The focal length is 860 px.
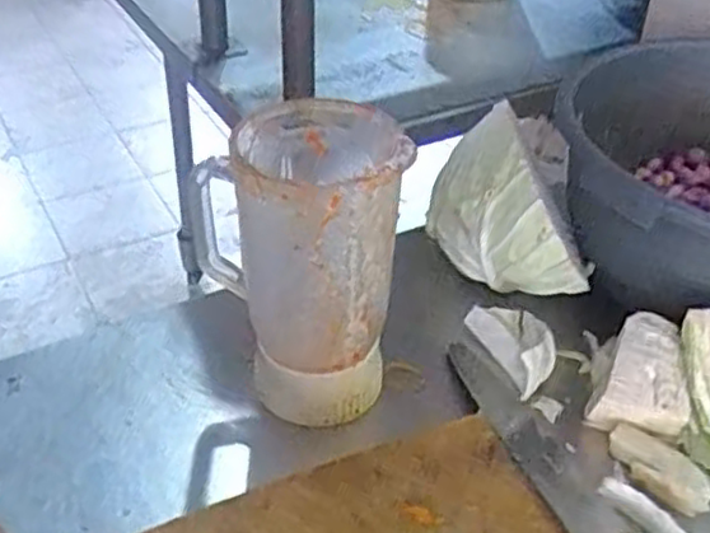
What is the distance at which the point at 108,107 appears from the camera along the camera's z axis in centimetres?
275.9

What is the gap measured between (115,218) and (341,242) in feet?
6.21

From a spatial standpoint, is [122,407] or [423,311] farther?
[423,311]

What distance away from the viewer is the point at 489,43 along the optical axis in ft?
3.94

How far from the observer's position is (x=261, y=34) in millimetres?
1144

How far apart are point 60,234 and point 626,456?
1.88 metres

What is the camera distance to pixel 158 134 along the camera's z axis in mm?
2632

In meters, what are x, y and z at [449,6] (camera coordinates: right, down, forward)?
(0.144, -0.393, 1.297)

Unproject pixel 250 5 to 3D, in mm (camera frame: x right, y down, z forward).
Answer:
(-140, -349, 1145)

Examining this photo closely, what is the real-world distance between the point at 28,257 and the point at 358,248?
5.882 ft

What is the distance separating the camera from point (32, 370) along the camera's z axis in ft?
2.31

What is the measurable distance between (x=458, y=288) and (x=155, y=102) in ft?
7.07

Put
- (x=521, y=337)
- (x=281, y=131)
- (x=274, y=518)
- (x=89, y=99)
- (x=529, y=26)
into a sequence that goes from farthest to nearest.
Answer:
(x=89, y=99) → (x=529, y=26) → (x=521, y=337) → (x=281, y=131) → (x=274, y=518)

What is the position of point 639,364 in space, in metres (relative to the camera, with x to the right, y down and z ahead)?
(0.218, 0.075, 0.658)

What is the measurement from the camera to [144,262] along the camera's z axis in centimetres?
216.8

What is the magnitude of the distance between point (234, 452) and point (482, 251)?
0.884 ft

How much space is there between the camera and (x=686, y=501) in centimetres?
60.0

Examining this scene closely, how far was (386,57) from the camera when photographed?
117.4 centimetres

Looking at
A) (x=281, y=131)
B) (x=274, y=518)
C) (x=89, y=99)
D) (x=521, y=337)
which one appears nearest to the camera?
(x=274, y=518)

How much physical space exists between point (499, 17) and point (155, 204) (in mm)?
1413

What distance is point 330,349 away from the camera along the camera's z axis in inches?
24.30

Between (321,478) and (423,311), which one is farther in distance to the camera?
(423,311)

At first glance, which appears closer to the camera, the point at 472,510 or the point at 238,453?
the point at 472,510
